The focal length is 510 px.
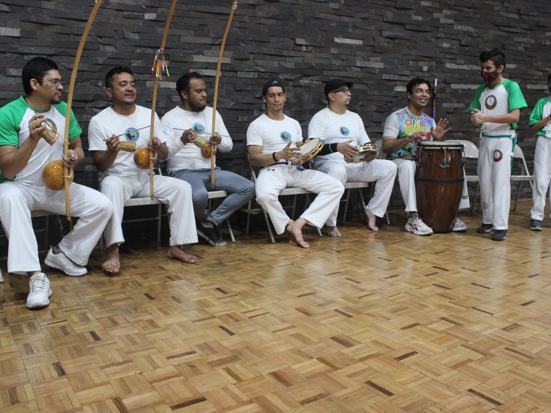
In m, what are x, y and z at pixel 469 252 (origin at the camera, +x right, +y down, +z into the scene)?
(1.35, 0.32, 3.61)

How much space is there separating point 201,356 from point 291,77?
10.4 ft

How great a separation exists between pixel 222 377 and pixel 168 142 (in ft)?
7.24

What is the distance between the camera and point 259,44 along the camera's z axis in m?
4.35

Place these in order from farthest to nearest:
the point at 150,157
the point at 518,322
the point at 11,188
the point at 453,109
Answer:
1. the point at 453,109
2. the point at 150,157
3. the point at 11,188
4. the point at 518,322

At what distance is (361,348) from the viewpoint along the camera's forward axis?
2.02 meters

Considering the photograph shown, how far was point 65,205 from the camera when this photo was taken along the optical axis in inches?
116

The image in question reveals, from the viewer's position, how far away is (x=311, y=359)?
6.30 ft

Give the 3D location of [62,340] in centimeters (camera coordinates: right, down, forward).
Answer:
(-86, 54, 207)

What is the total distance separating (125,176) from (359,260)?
163 centimetres

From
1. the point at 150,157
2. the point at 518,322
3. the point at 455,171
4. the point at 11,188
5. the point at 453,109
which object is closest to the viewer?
the point at 518,322

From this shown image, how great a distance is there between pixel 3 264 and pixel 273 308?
76.0 inches

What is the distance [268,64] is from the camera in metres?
4.41

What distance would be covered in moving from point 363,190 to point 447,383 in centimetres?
350

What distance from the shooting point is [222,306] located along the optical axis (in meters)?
2.50

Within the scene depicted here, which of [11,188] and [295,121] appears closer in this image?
[11,188]

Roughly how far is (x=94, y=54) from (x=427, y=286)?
2.74m

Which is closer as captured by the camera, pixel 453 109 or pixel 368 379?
pixel 368 379

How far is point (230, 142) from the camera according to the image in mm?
3891

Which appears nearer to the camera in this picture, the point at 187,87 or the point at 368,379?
the point at 368,379

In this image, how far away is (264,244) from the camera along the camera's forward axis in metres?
3.84

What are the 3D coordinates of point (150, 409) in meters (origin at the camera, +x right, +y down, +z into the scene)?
(-0.38, 0.62, 1.56)

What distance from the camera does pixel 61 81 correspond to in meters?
3.50
